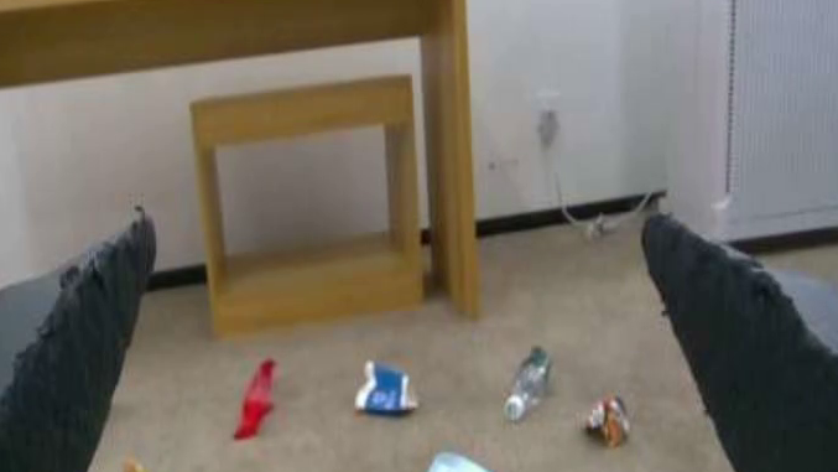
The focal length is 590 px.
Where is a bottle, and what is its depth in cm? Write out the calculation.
Position in the image: (532, 382)
Edges: (517, 420), (544, 350)
Apparent size = √((544 - 517)² + (420 - 350)²) = 75 px
Real size ≈ 13.9 cm
Depth = focal length × real size / apparent size = 590 × 13.9 / 75 = 109.3 cm
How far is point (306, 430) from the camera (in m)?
1.143
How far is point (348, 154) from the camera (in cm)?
203.5
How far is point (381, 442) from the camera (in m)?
1.083
